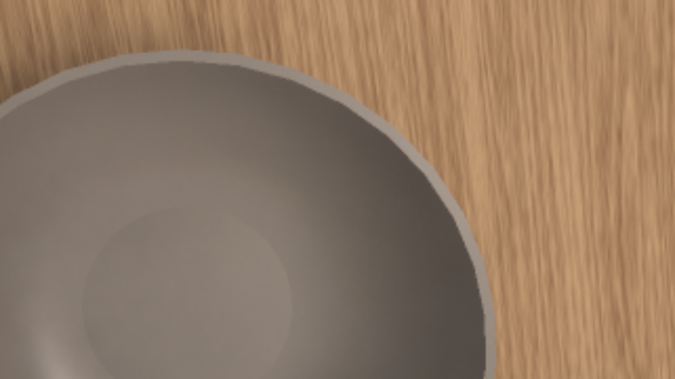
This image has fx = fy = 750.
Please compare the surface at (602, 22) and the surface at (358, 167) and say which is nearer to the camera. the surface at (358, 167)
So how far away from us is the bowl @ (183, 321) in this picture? about 26.3 cm
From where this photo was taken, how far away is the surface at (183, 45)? about 24.9 cm
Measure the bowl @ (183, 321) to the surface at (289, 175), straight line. about 6.5 cm
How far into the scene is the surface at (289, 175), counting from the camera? about 25.0 cm
